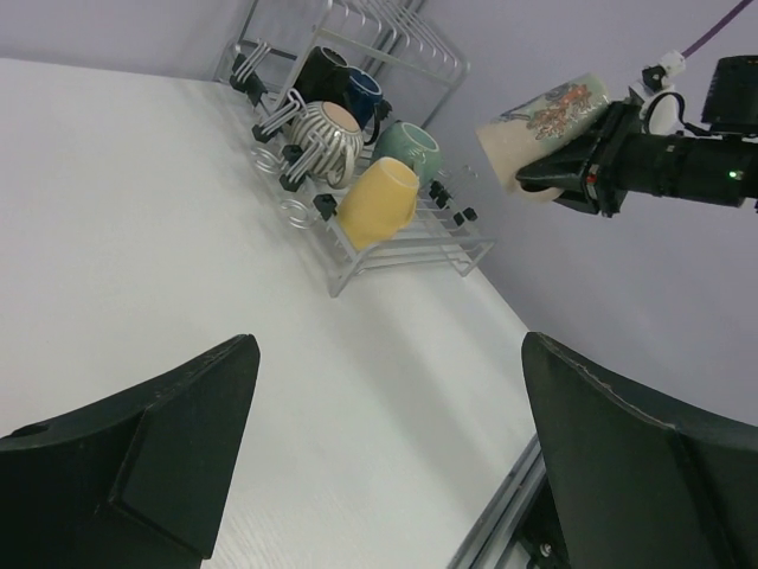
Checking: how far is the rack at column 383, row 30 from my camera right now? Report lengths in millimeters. about 830 millimeters
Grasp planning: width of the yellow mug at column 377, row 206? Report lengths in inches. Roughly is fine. about 4 inches
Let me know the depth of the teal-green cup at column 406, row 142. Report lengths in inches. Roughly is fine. about 28 inches
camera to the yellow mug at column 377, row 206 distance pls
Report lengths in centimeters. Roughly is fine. about 55 centimeters
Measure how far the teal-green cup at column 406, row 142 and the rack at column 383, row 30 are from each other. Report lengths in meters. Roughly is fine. about 0.28 meters
